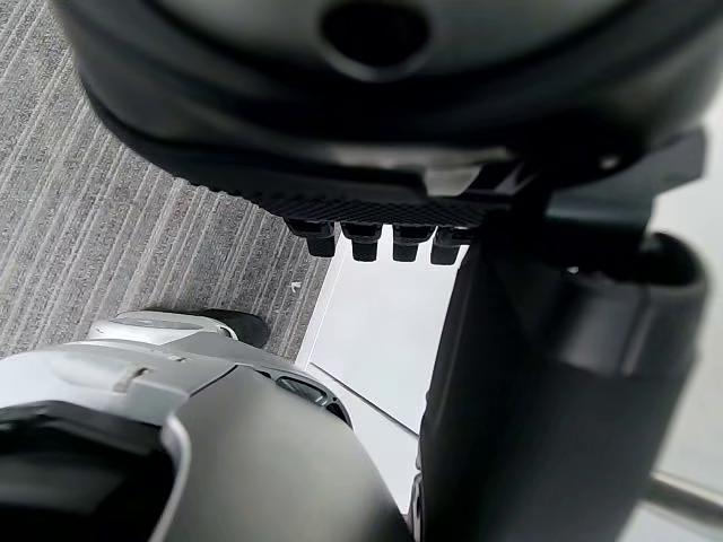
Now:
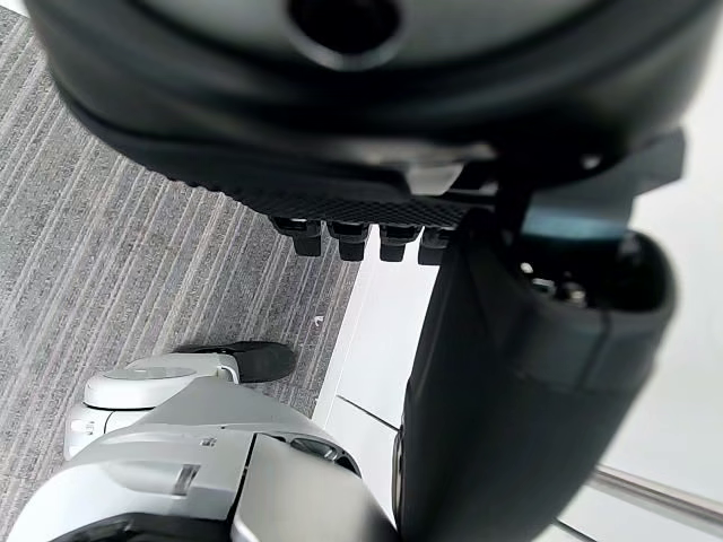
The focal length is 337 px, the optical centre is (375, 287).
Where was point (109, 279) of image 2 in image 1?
[69, 234]
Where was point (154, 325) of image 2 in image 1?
[118, 284]
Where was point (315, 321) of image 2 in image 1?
[292, 287]
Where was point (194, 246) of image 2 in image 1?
[162, 202]
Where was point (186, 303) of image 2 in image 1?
[154, 262]
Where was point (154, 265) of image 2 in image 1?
[118, 221]
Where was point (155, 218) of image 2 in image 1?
[119, 170]
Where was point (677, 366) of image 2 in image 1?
hidden
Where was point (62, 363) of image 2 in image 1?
[22, 319]
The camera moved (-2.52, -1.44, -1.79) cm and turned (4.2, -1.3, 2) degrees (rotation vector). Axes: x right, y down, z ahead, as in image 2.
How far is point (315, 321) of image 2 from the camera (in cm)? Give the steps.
Match in image 1: (292, 287)
Lens distortion: small
Without the rotation = (292, 287) rotated by (-4.2, 1.3, -2) degrees = (300, 314)
Parallax in x = 300 − 315 = -15 px
Pixels from centre = 300 − 375 = -75 px
Depth = (focal length × move right − pixels from centre × move ahead) ÷ parallax = (337 × (-2.52) − (-75) × (-1.79)) ÷ (-15) = (-849.24 − 134.25) ÷ (-15) = -983.49 ÷ (-15) = 65.6 cm
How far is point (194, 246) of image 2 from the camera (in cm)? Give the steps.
Match in image 1: (162, 202)
Lens distortion: small
Without the rotation = (162, 202) rotated by (-4.2, 1.3, -2) degrees = (173, 236)
Parallax in x = 173 − 194 = -21 px
Pixels from centre = 173 − 375 = -202 px
Depth = (focal length × move right − pixels from centre × move ahead) ÷ parallax = (337 × (-2.52) − (-202) × (-1.79)) ÷ (-21) = (-849.24 − 361.58) ÷ (-21) = -1210.82 ÷ (-21) = 57.7 cm
